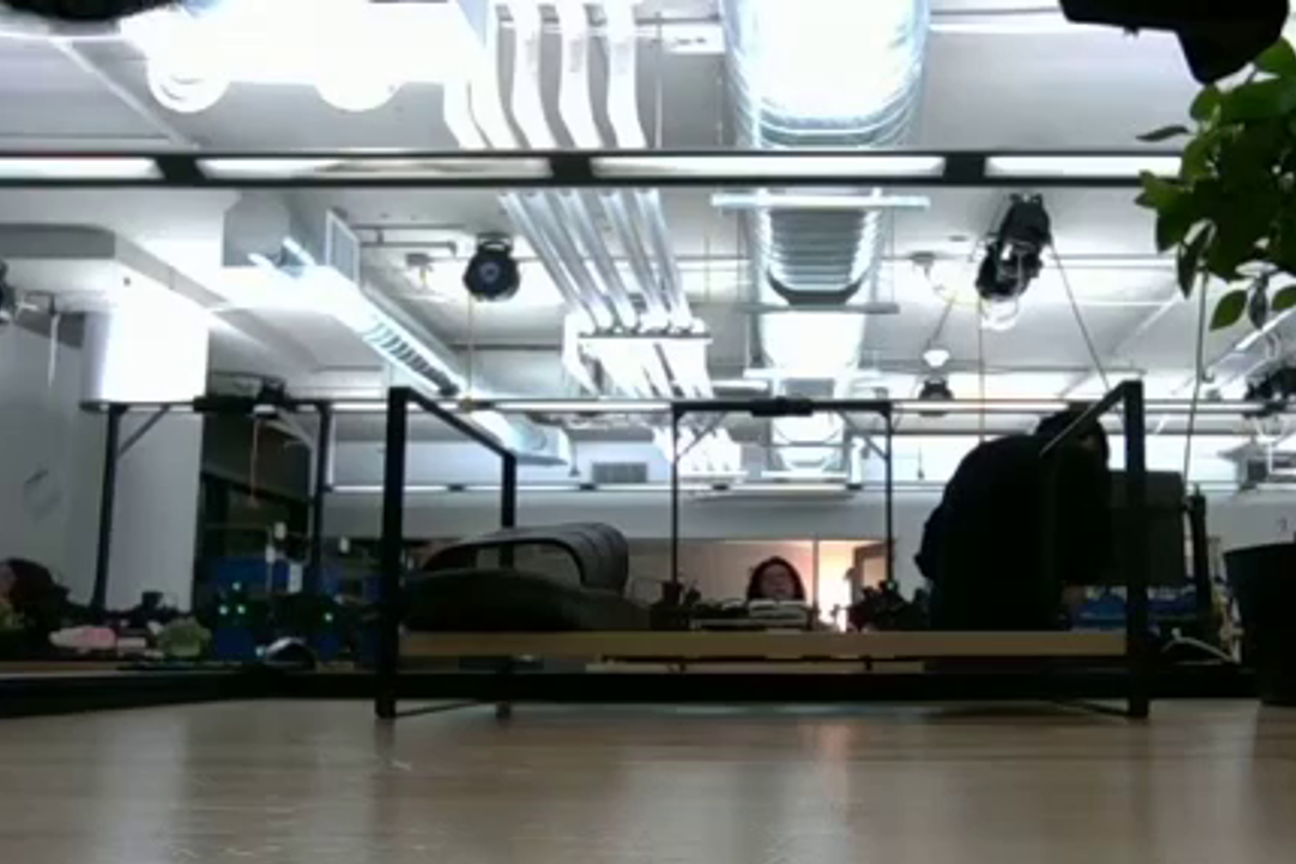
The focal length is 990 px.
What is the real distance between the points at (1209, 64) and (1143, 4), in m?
0.08
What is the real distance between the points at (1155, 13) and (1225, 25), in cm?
3.2
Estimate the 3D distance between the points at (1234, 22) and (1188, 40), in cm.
6.7
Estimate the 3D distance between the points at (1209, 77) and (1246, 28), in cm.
4.9
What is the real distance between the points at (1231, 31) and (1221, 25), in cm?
0.8
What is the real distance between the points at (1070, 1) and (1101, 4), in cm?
1.0
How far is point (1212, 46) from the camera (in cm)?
41.1
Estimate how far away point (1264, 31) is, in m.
0.38
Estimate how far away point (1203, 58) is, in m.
0.41
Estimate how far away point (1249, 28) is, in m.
0.35
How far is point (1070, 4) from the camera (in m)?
0.34
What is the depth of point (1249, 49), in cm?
38.2
